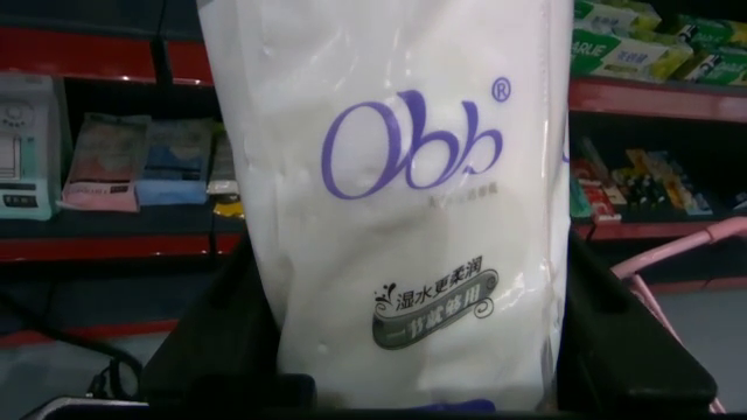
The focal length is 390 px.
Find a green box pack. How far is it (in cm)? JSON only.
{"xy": [634, 54], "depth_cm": 47.5}
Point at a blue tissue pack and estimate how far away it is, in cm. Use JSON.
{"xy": [172, 182], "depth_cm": 69.0}
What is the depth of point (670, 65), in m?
0.504
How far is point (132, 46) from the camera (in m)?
0.358
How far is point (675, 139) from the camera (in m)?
1.193
